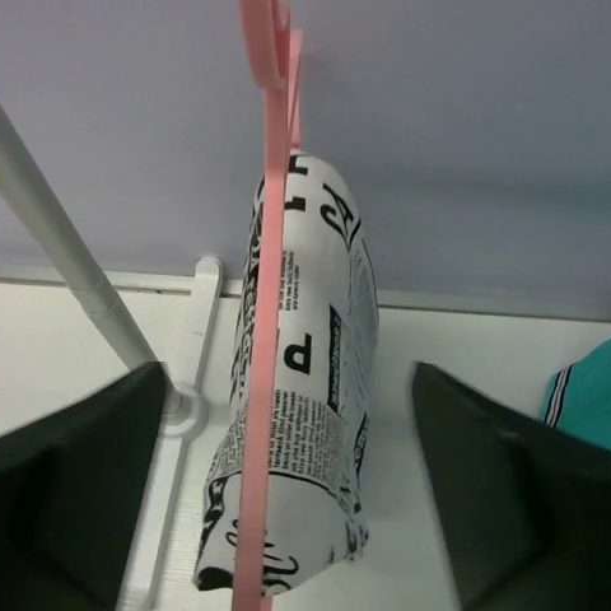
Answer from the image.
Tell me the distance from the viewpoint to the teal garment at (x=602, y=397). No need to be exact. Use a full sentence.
Along the camera's viewing axis, the teal garment at (x=602, y=397) is 41 cm out.
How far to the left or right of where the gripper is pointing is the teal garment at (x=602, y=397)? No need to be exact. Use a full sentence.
With respect to the gripper tips, the lateral displacement of the teal garment at (x=602, y=397) is 26 cm right.
